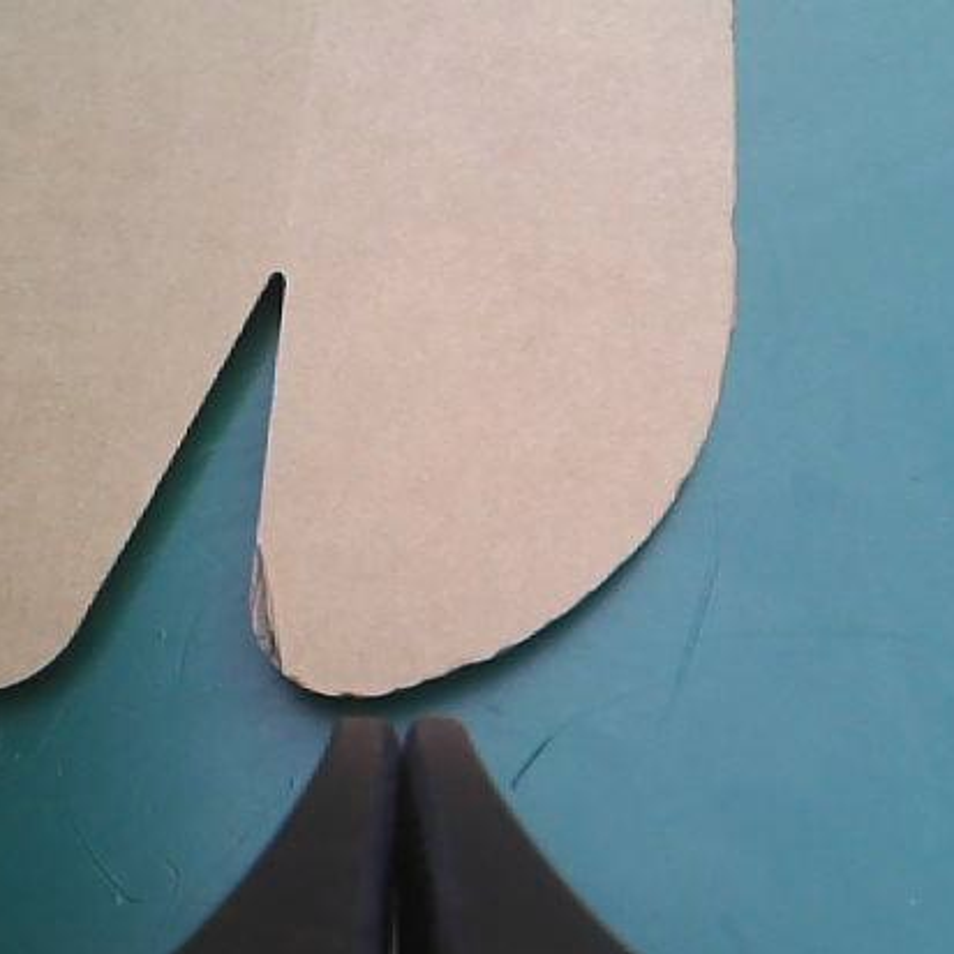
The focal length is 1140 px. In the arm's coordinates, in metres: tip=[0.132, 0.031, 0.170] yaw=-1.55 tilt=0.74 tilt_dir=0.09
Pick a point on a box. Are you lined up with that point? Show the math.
Box: pixel (527, 368)
Where the gripper would land if it went straight down: (418, 861)
Gap right in the image ≈ 0.022 m
Gap up in the image ≈ 0.101 m
Image right, in the arm's axes = (cos(yaw), sin(yaw)) = (cos(-1.55), sin(-1.55)) = (0.021, -1.000)
Image up, in the arm's axes = (-sin(yaw), cos(yaw)) = (1.000, 0.021)
Move = gap right · image right + gap up · image up = 0.022 · (0.021, -1.000) + 0.101 · (1.000, 0.021) = (0.101, -0.020) m
New position = tip + move = (0.132, 0.031) + (0.101, -0.020) = (0.233, 0.011) m
Length of the move = √(0.101² + (-0.020)²) = 0.103 m
Lined up (within 0.02 m)? 0.103 ≥ 0.02, so no
